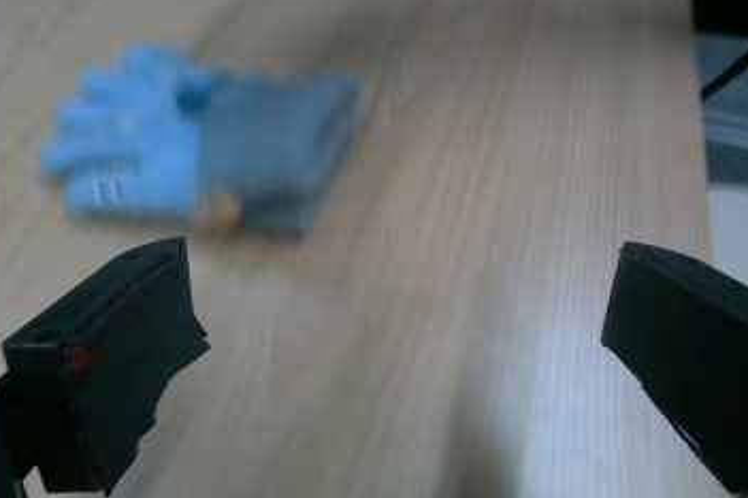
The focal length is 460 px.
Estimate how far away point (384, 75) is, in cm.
22.5
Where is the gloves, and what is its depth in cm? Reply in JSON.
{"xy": [192, 150], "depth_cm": 18.3}
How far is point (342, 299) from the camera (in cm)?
15.8
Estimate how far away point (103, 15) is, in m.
0.266
